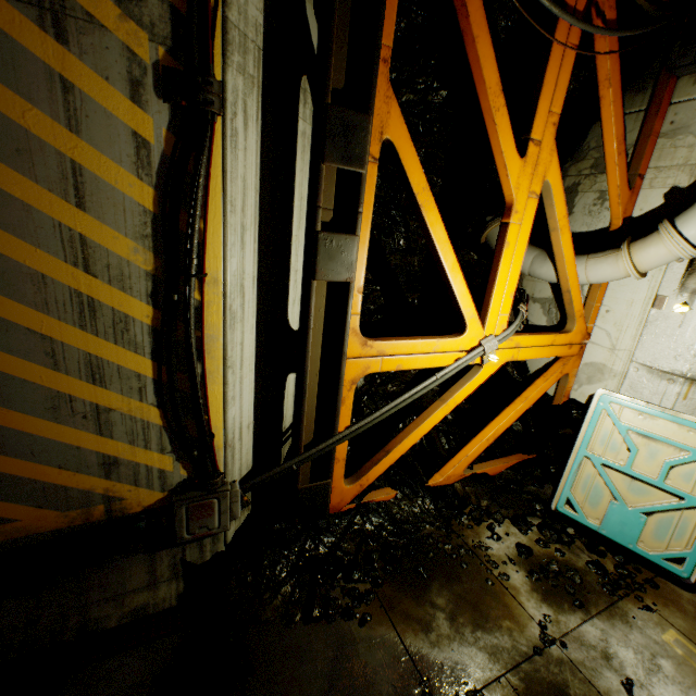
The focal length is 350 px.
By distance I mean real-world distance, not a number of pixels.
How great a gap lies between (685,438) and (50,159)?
710cm

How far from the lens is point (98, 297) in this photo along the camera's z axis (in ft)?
9.02

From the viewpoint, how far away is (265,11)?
2.88 m

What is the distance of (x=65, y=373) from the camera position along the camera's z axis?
2.82 m

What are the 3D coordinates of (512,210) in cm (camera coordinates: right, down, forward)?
(205, -171, 433)

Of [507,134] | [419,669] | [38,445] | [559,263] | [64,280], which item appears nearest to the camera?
[64,280]

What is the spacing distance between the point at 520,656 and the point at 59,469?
4.71 metres

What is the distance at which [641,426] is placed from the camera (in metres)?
4.73

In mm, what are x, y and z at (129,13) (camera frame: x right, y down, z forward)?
(-1449, -2222, 2312)

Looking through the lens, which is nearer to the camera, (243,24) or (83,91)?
(83,91)

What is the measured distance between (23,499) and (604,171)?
857cm

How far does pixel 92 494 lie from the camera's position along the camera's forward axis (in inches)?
127

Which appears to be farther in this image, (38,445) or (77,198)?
(38,445)

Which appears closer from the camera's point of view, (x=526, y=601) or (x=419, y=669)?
(x=419, y=669)

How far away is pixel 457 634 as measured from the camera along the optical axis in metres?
3.59

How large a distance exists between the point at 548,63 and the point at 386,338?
3528 mm

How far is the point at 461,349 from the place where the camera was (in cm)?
473

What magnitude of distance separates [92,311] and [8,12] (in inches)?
73.0

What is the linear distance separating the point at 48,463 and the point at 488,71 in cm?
559

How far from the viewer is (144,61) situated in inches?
95.2

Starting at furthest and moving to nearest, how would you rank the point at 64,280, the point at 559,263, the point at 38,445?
the point at 559,263, the point at 38,445, the point at 64,280

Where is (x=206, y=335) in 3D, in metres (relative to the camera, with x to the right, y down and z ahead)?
(-1.30, -0.11, 3.20)

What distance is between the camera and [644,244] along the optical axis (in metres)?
4.62
